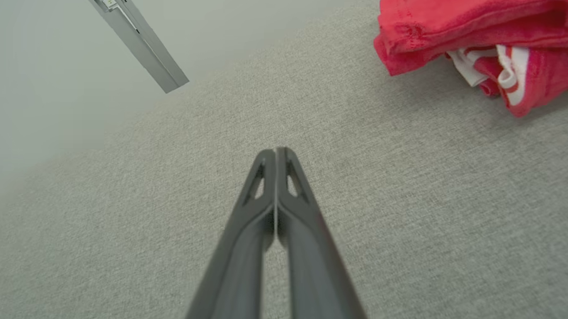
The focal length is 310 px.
Prompt: depth from camera for the surface at 375,128
Tell me briefly.
Response: About 21.8cm.

Prompt: The surface at 553,5 or the surface at 87,294, which one's closer? Tell me briefly.
Response: It's the surface at 553,5.

Prompt: The surface at 530,202 vs the surface at 259,60: is the first one farther from the camera? Yes or no?
Response: no

Prompt: Tell me the distance from the camera to the surface at 89,308. Tell me briefly.
Response: That's 21.8cm.

Prompt: What's the distance from my viewpoint to the surface at 90,82? Tell me briefly.
Response: About 71.1cm from the camera.

Prompt: how far is it the surface at 553,5 to the surface at 90,82
Tell me briefly.
Response: It comes to 83.5cm.

